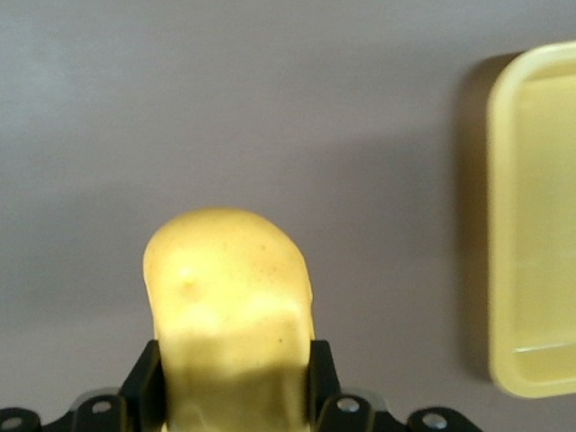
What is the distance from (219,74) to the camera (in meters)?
0.315

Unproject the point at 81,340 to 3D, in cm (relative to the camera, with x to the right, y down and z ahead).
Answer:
(-16.2, 9.8, 37.0)

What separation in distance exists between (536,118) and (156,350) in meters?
0.307

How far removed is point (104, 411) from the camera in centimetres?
11.4

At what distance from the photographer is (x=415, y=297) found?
1.226 ft

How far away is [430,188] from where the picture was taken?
0.348 m

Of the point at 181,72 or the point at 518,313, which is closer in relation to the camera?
the point at 181,72

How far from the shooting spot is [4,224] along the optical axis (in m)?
0.338

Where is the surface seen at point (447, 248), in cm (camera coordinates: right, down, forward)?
(11.9, 2.4, 36.2)

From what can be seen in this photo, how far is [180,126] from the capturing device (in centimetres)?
32.4

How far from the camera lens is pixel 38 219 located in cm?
33.8

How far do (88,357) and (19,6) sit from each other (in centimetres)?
26.0

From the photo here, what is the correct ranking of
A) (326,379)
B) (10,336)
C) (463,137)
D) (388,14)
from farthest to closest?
(10,336) > (463,137) > (388,14) > (326,379)

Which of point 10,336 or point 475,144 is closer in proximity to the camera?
point 475,144

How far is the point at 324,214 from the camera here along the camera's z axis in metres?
0.350

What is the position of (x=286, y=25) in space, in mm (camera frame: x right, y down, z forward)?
(-1, -124, 308)

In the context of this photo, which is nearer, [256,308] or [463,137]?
[256,308]

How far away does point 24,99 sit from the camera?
1.024ft

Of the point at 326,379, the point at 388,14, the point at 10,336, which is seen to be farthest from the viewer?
the point at 10,336

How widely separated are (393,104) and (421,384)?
9.02 inches

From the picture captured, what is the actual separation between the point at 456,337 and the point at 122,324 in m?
0.263

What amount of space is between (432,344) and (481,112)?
7.20 inches

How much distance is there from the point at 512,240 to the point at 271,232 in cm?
26.8
